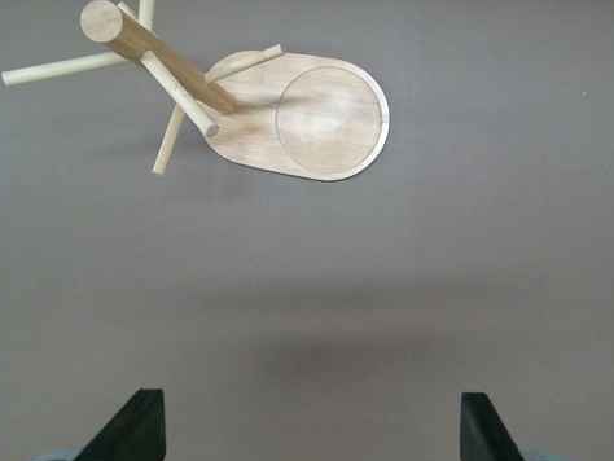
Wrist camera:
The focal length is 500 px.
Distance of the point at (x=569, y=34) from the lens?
0.529 m

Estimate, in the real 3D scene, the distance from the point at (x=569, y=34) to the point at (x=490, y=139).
0.146 m

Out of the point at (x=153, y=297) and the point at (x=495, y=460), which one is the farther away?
the point at (x=153, y=297)

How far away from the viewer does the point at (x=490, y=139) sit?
0.548 m

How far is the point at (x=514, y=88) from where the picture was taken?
0.541 m

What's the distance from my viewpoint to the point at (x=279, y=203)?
0.576 m

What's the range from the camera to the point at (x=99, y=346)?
0.610 m

